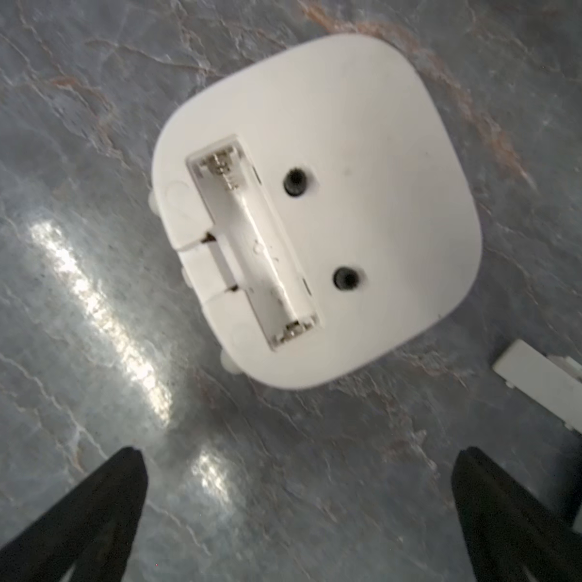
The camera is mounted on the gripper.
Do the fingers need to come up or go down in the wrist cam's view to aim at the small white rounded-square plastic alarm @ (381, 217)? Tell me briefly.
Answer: Up, in its own frame.
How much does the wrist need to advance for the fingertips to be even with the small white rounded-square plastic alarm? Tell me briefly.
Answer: That'd be 3.3 cm.
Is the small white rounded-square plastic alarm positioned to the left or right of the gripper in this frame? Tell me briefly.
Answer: I'd say right.
